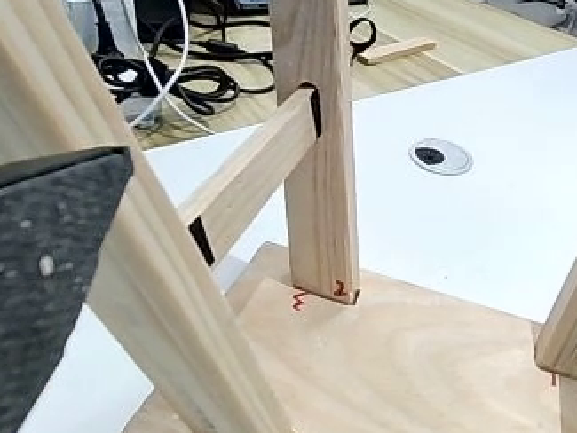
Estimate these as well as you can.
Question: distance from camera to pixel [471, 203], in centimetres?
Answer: Looks like 43.5 centimetres.

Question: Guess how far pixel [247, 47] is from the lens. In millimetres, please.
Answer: 681 millimetres or so.

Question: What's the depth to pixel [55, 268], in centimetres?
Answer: About 8.3 centimetres from the camera.

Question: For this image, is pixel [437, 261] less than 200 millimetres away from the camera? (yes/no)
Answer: no

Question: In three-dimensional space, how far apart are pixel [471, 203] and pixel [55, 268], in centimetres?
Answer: 39.7 centimetres

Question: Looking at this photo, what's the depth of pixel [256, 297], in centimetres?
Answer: Close to 31.5 centimetres.

